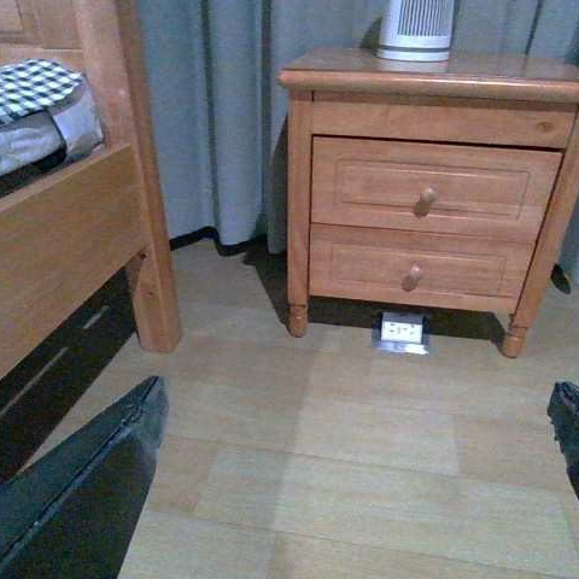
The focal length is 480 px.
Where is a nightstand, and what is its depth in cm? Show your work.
Position in the image: (438, 171)
Edge pixels: (289, 184), (572, 211)
Span in the image = sqrt((572 - 289)**2 + (211 - 184)**2) = 284 px
Real span ~ 44.4 cm
Distance = focal length * real span / span in the image = 480 * 44.4 / 284 = 75.0 cm
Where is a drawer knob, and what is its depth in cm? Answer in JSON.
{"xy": [411, 280], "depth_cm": 84.8}
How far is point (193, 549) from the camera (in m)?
0.585
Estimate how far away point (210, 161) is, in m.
1.094
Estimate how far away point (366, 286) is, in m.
0.880
